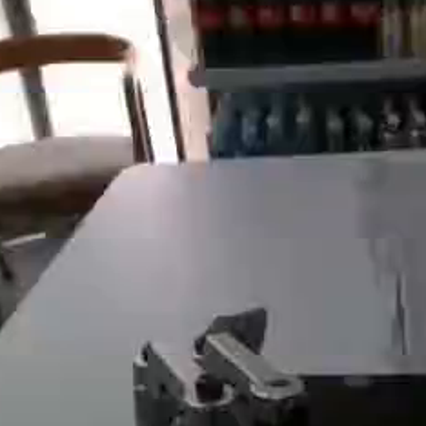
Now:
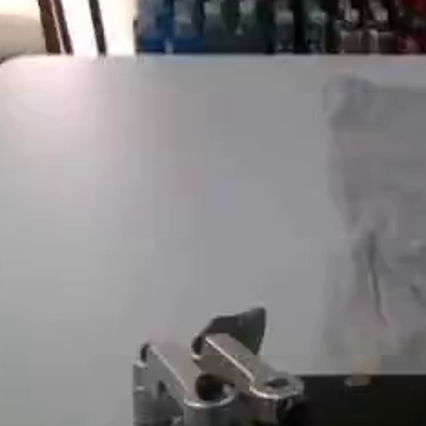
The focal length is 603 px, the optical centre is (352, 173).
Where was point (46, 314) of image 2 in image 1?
[163, 324]
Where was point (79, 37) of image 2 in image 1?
[162, 150]
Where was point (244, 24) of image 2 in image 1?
[301, 132]
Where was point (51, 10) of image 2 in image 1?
[140, 129]
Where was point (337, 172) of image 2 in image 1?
[360, 234]
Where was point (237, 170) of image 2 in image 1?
[288, 235]
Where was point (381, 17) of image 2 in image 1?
[420, 119]
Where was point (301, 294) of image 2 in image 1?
[329, 310]
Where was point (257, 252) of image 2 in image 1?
[301, 286]
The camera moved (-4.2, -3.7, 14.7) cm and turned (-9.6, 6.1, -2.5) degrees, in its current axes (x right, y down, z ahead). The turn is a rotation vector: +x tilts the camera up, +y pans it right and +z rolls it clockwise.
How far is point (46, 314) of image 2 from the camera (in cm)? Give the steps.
Match in image 1: (163, 324)
Lens distortion: small
Without the rotation = (163, 324) rotated by (9.6, -6.1, 2.5) degrees = (91, 214)
Shift in y = 214 - 314 = -100 px
Pixels from centre = 214 - 173 = 41 px
Depth = (focal length * move down - pixels from centre * move ahead) / shift = (603 * (-3.7) - 41 * 14.7) / (-100) = (-2231.1 - 602.7) / (-100) = -2833.8 / (-100) = 28.3 cm
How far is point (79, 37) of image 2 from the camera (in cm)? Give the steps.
Match in image 1: (162, 150)
Lens distortion: small
Without the rotation = (162, 150) rotated by (9.6, -6.1, 2.5) degrees = (87, 34)
Shift in x = 87 - 79 = 8 px, too small to triangulate
Estimated depth: about 180.0 cm
